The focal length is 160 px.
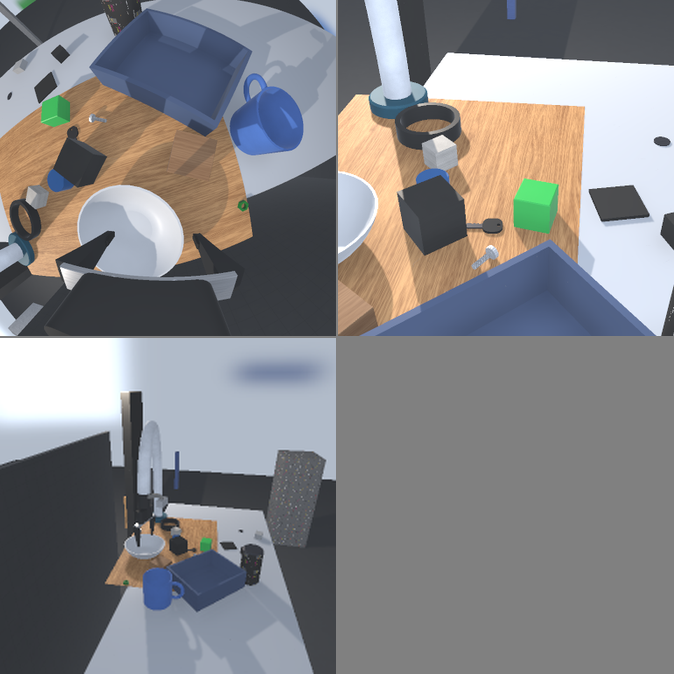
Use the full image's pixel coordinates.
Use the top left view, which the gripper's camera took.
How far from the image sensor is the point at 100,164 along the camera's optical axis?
0.749 ft

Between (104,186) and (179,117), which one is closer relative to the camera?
(179,117)

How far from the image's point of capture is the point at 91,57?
235 mm

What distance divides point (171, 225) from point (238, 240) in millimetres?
134

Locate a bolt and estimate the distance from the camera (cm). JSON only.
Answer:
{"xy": [95, 118], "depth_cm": 22.7}

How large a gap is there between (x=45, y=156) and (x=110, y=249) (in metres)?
0.21

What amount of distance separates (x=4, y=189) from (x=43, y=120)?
23.9cm

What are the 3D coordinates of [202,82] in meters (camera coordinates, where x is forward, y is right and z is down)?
(0.236, 0.060, -0.145)

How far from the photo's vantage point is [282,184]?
1.14 m

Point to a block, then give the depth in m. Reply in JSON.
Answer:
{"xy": [192, 156], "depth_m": 0.187}

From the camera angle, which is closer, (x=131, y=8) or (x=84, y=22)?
(x=131, y=8)

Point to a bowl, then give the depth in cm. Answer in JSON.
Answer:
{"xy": [135, 229], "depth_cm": 23.5}

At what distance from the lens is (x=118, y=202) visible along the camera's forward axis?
228 mm

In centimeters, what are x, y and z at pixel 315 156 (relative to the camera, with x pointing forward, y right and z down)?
(24.4, 33.2, -2.6)

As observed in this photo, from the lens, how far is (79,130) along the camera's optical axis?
23.6 centimetres

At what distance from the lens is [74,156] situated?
18.6 centimetres

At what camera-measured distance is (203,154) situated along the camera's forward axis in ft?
0.61

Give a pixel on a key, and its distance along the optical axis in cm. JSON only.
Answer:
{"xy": [73, 132], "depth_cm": 23.3}

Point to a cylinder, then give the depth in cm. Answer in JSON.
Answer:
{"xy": [58, 182], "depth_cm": 20.1}

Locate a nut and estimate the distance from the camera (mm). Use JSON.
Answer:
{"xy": [244, 207], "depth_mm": 237}

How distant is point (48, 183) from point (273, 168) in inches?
15.18

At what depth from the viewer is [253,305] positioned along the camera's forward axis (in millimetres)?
265
